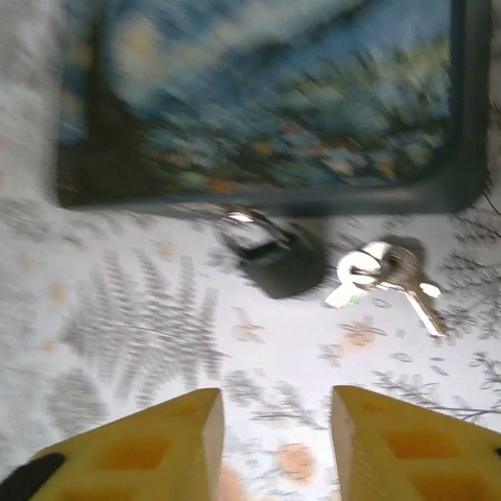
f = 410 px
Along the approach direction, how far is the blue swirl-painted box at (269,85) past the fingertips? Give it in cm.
5.7
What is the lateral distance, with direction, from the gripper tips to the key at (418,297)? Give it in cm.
5.8 right
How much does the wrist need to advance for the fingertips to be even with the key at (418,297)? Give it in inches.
2.8
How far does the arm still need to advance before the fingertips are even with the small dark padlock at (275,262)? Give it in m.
0.091
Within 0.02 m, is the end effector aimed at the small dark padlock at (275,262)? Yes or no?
yes
